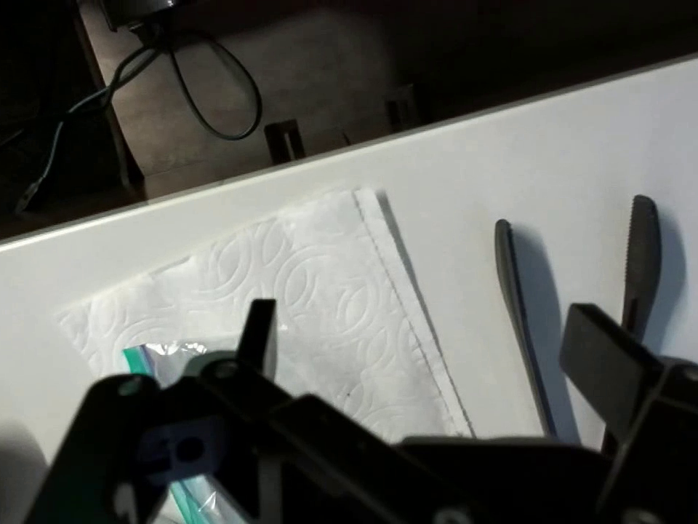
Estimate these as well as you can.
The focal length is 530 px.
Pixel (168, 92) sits 109.5 cm from the camera.
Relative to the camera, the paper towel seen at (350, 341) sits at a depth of 30.2 cm.
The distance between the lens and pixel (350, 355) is 30.5 cm.
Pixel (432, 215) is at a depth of 28.6 cm.
